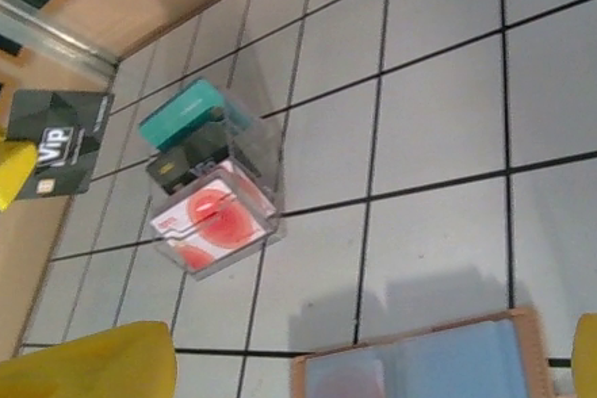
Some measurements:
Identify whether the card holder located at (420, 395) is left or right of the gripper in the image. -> right
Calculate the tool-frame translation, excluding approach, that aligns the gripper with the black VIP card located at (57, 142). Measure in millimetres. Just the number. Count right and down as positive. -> (-182, 64)
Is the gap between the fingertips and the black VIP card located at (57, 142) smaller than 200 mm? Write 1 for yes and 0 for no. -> 0
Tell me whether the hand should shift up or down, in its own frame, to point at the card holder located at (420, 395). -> down
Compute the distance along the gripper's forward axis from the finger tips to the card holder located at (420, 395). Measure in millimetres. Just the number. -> 119
